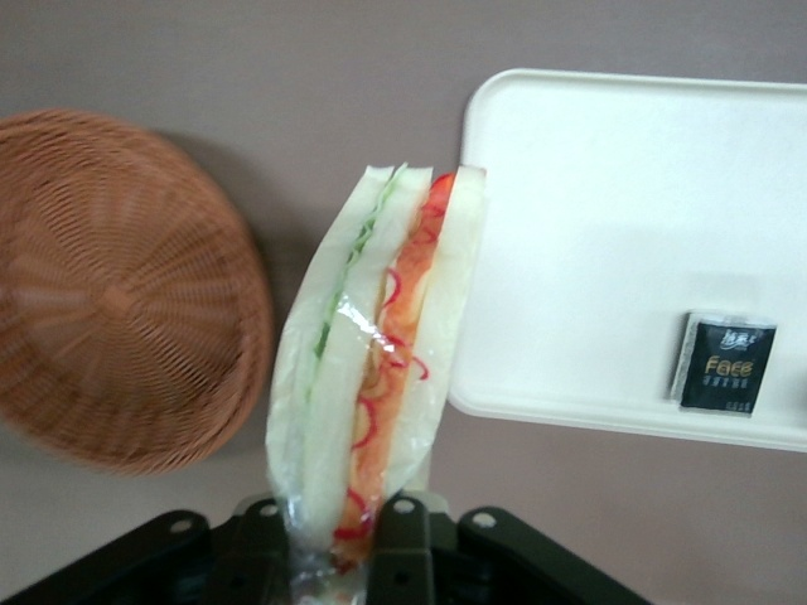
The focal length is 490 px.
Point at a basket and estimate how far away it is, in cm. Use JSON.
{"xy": [120, 290], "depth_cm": 41.7}
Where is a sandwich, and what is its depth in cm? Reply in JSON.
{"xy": [376, 366], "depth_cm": 13.4}
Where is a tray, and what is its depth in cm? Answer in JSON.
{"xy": [605, 252], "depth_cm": 37.2}
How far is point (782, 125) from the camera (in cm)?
33.4
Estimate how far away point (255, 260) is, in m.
0.355
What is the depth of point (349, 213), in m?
0.175
